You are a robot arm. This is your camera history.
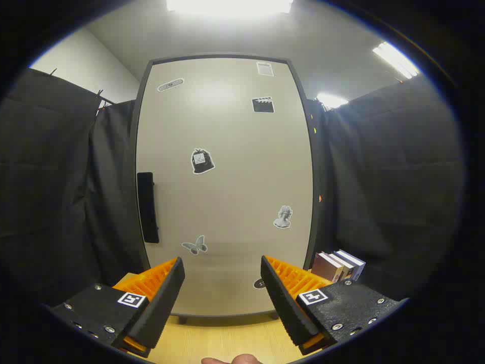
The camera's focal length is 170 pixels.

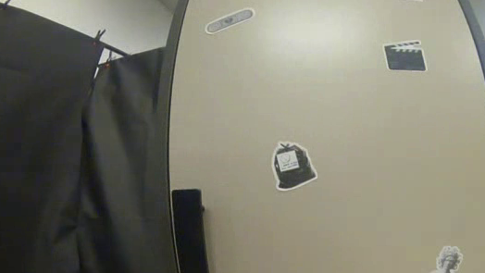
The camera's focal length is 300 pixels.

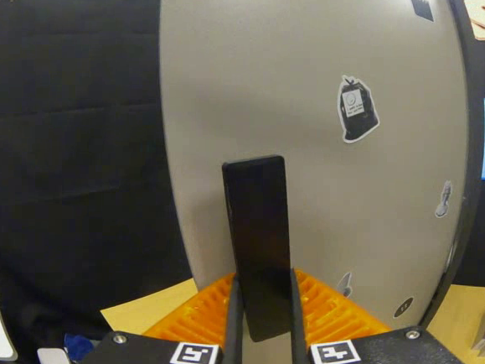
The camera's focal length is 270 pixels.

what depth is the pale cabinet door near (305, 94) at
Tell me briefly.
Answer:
Somewhere near 14.9 centimetres.
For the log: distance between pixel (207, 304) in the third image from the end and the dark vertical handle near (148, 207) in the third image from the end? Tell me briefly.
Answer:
Best guess: 29.1 centimetres.
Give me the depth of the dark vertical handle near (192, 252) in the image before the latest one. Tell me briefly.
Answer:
Looks like 26.3 centimetres.
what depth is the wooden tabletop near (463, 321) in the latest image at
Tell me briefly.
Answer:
About 44.5 centimetres from the camera.
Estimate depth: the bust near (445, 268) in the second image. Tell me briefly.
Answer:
Roughly 21.4 centimetres from the viewpoint.
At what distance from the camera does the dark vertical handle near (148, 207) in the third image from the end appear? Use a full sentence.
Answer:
The dark vertical handle near (148, 207) in the third image from the end sits about 24.6 centimetres away.
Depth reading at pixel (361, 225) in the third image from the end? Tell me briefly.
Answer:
About 76.4 centimetres.
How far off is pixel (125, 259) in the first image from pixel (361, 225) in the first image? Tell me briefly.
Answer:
About 142.0 centimetres.
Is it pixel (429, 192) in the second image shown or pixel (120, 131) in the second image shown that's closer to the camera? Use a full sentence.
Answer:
Pixel (429, 192) in the second image shown is the nearer one.
